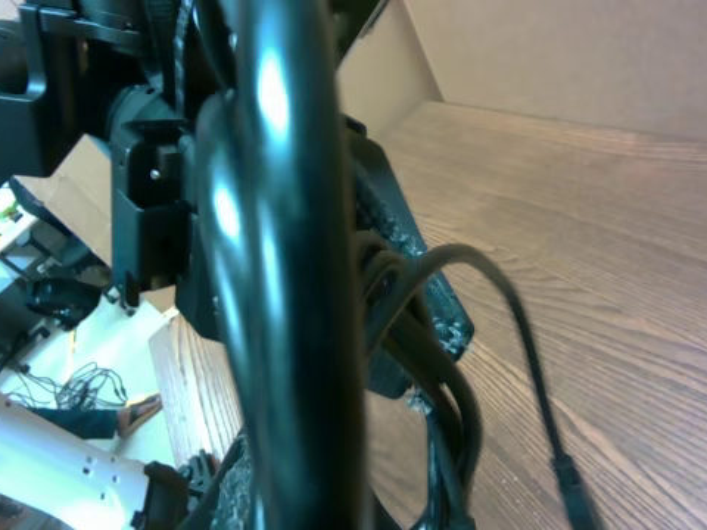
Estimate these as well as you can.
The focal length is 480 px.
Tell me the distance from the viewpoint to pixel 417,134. 100.8 cm
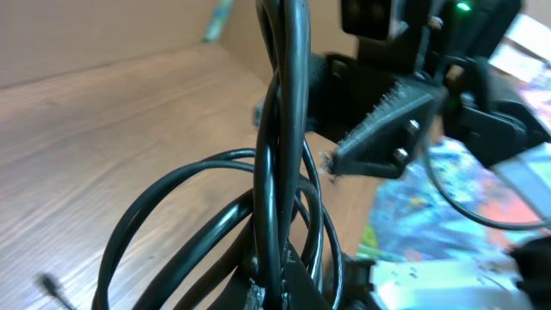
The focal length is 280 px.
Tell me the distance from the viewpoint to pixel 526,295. 33.5 cm
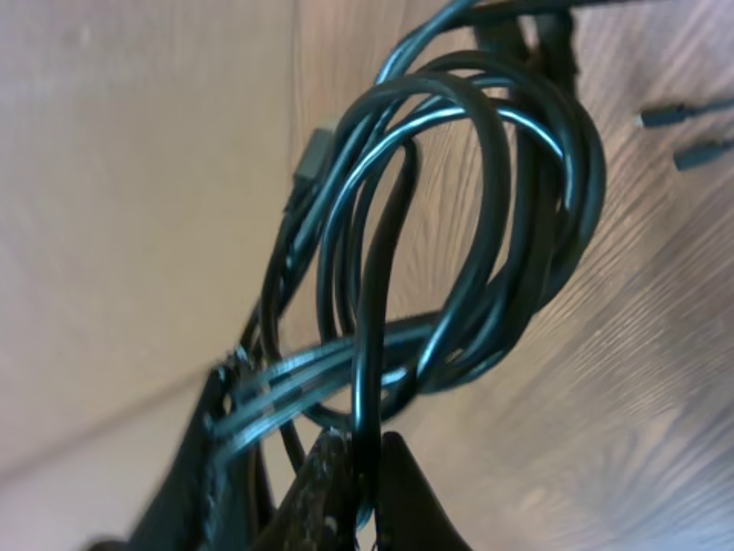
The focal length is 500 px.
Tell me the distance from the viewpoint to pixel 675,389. 38.3 cm
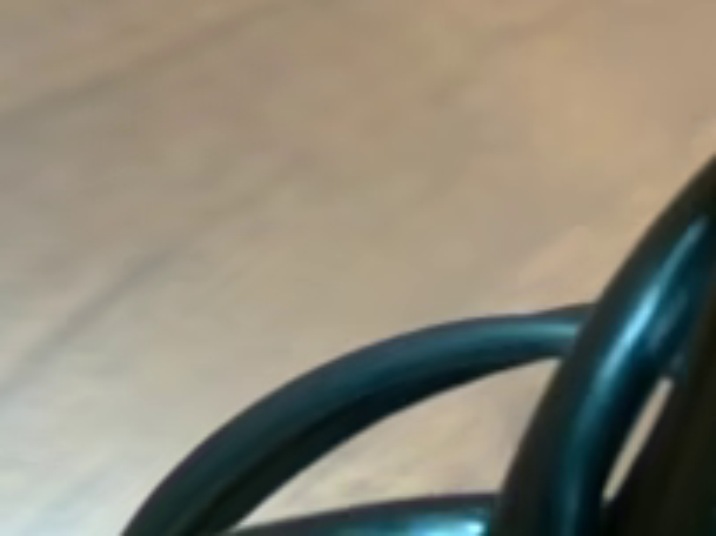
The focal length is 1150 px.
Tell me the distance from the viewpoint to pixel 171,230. 55.5 cm
